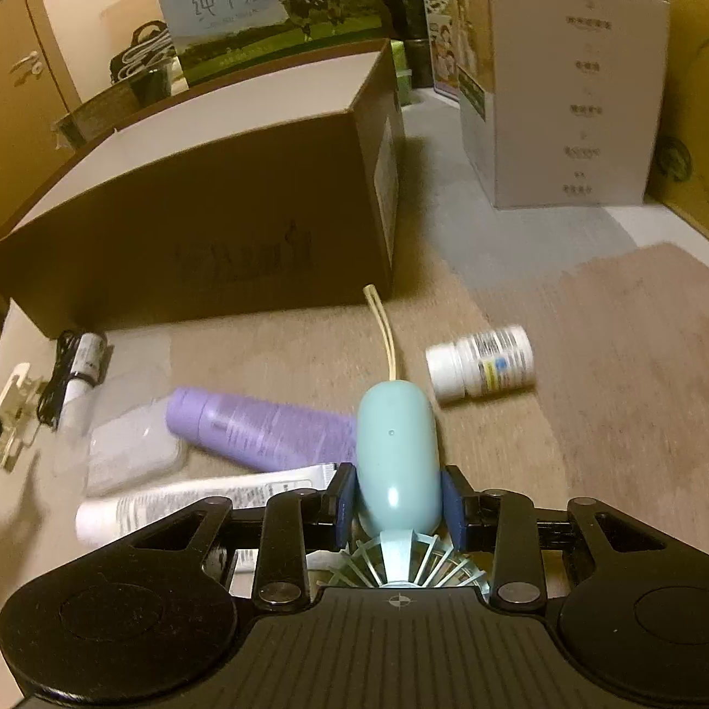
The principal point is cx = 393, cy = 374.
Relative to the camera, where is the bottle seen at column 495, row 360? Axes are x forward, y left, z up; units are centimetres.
17.5, -4.3, 0.8
